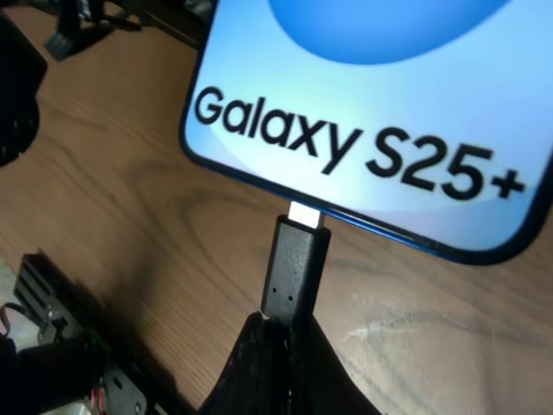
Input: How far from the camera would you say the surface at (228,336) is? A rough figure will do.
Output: 32 cm
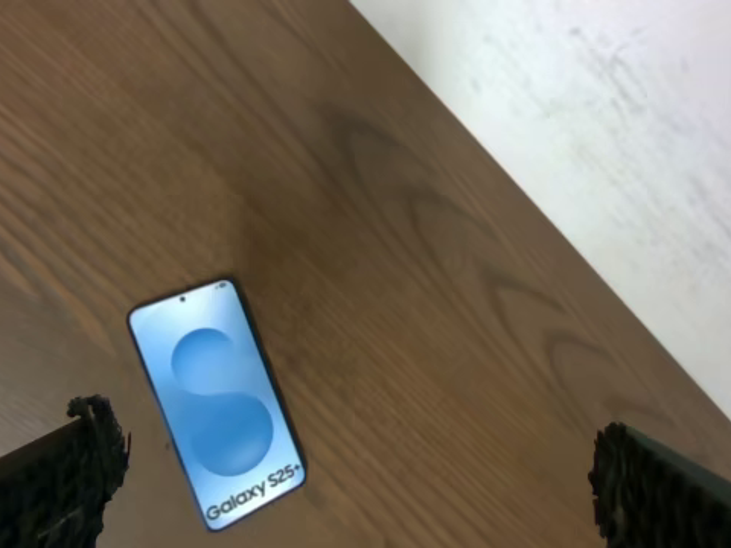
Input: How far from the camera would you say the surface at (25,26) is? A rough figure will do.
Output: 32 cm
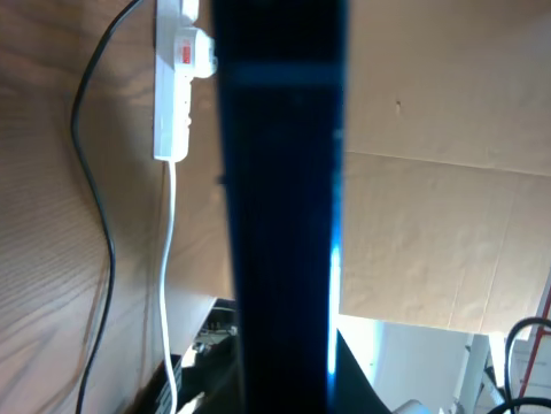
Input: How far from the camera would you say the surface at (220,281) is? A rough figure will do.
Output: 97 cm
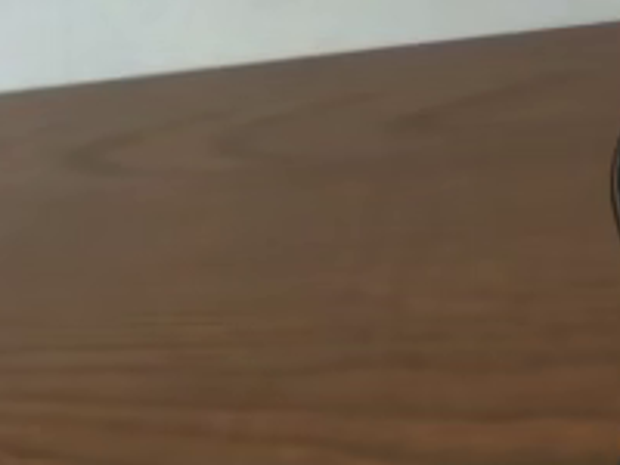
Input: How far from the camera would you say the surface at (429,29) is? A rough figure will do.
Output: 61 cm
